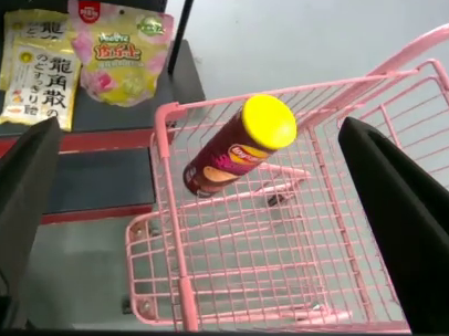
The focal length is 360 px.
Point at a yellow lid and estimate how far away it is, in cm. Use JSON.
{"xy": [268, 116], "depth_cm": 41.4}
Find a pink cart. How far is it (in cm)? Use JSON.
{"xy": [253, 258], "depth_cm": 116.3}
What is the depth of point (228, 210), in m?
1.176
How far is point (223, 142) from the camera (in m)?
0.457
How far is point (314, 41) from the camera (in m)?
1.650
